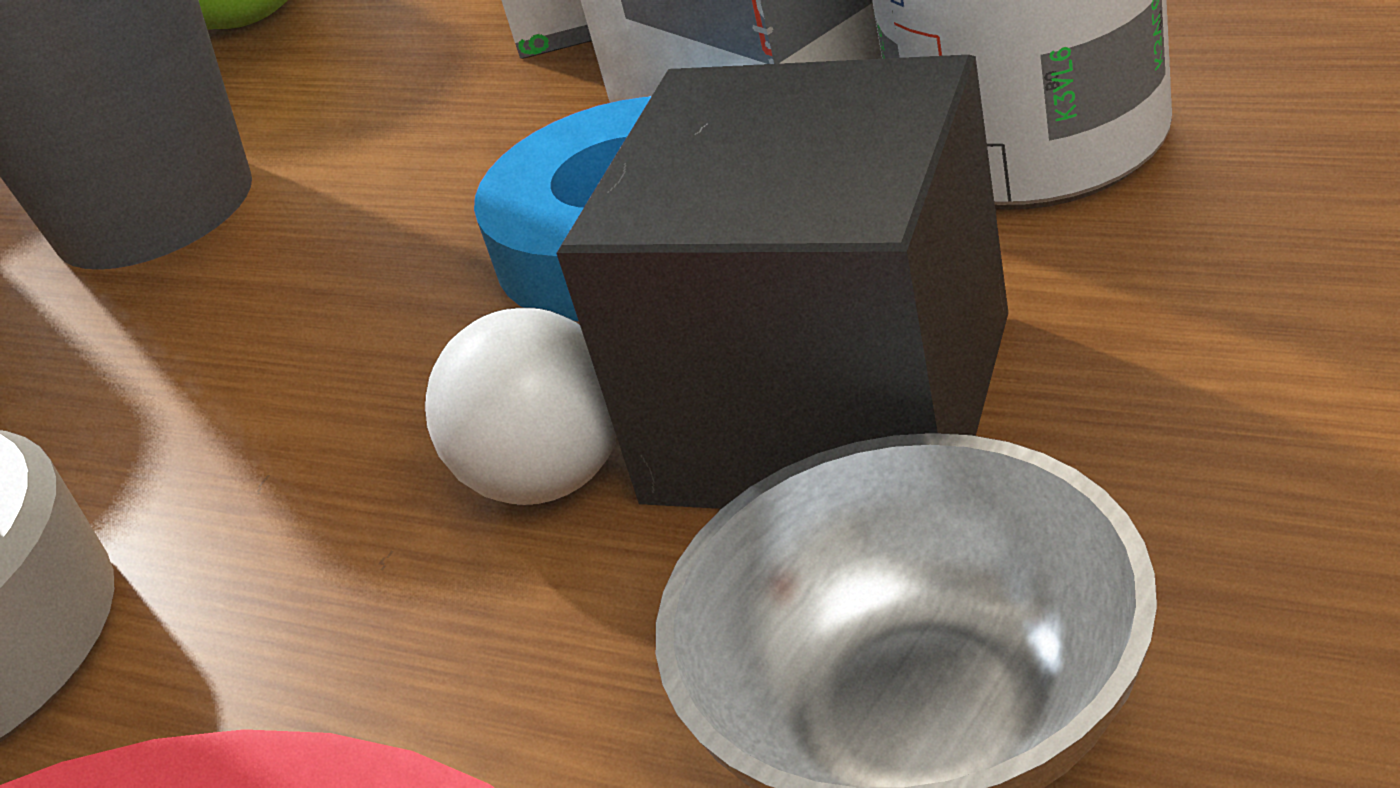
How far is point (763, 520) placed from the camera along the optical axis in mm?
289

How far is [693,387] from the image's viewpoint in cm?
30.8

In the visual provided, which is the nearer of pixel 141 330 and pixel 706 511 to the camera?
pixel 706 511

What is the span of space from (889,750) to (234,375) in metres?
0.209

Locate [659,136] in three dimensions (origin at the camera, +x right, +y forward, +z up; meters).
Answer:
(-0.008, 0.319, 0.050)

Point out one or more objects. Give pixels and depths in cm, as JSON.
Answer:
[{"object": "bowl", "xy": [908, 619], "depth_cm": 29.0}]

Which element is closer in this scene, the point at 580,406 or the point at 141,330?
the point at 580,406

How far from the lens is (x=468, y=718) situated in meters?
0.300

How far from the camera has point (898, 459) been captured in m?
0.290

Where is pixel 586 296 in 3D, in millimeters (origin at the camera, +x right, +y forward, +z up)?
(-21, 301, 18)

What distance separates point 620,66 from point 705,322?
0.174 meters

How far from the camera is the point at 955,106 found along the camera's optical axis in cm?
30.5

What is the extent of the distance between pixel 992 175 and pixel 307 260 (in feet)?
0.602

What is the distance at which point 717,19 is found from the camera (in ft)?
1.324

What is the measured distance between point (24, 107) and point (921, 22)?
0.753 ft

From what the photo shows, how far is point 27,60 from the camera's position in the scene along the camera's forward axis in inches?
16.28

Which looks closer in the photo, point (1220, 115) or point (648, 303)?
point (648, 303)

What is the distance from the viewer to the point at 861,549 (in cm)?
29.4
